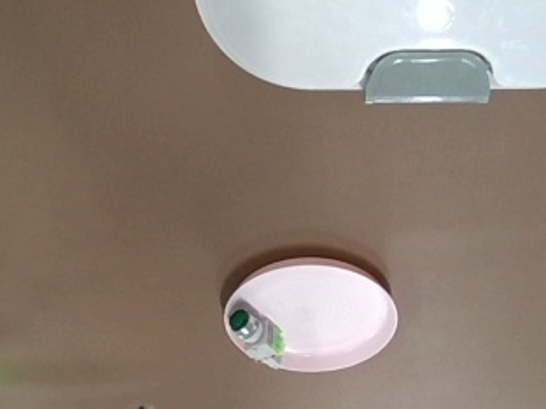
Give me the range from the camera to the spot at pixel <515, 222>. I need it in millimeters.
Close to 637 millimeters.
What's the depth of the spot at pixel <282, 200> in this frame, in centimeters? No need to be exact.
Roughly 63 centimeters.
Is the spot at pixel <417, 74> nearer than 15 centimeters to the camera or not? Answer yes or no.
no
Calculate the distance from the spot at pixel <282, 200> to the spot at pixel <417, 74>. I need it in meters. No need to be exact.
0.29 meters or so.
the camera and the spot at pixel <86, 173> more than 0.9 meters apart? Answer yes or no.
no
